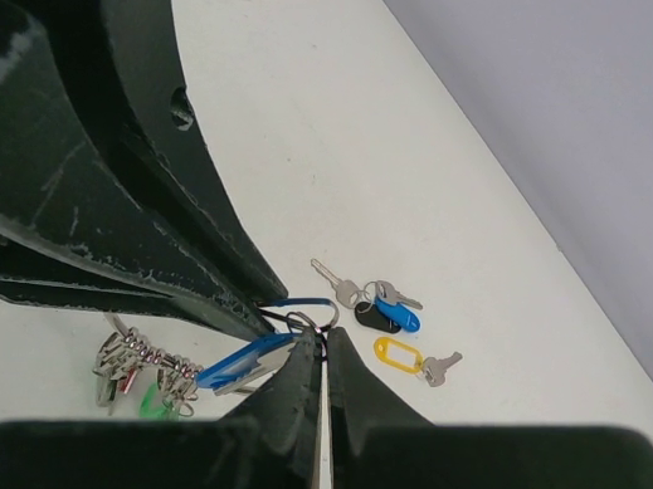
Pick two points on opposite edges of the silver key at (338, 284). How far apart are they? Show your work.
Real size ≈ 5.2 cm
Endpoints: (312, 259), (356, 302)
Apparent size = sqrt((356 - 312)^2 + (302 - 259)^2) = 62 px
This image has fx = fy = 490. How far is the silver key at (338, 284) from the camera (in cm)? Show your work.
Distance from the camera = focal length * real size / apparent size = 490 * 5.2 / 62 = 41.1 cm
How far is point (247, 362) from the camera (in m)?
0.163
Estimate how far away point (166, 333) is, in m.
0.321
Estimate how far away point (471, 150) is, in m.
0.604
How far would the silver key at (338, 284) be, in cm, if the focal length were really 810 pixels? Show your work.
Distance from the camera = focal length * real size / apparent size = 810 * 5.2 / 62 = 67.9 cm
